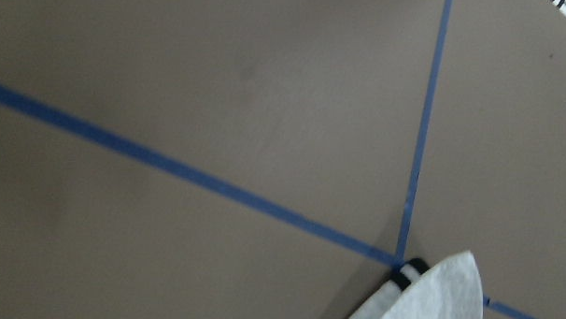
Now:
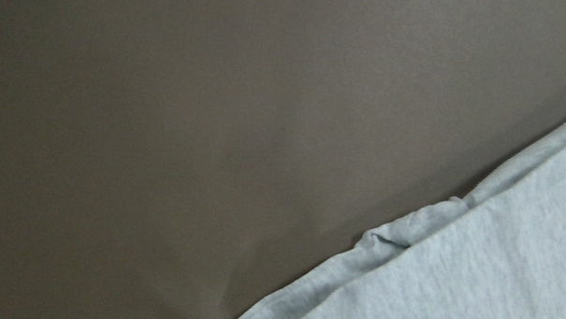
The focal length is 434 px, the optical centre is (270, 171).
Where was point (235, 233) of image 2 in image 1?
out of view
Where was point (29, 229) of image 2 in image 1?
out of view
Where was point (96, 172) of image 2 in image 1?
out of view
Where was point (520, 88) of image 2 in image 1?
[312, 271]
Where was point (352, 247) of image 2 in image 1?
out of view
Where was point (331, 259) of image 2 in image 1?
out of view
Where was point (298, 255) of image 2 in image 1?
out of view
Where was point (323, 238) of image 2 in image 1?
out of view
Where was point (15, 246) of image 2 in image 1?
out of view
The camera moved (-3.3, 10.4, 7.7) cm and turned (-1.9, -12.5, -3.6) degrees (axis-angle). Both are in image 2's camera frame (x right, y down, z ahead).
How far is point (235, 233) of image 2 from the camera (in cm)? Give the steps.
Same point in image 1: out of view, so can't triangulate
Depth by eye ~ 17.5 cm
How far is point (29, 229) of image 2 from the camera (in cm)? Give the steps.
Same point in image 1: out of view, so can't triangulate
Depth by eye ~ 15.4 cm
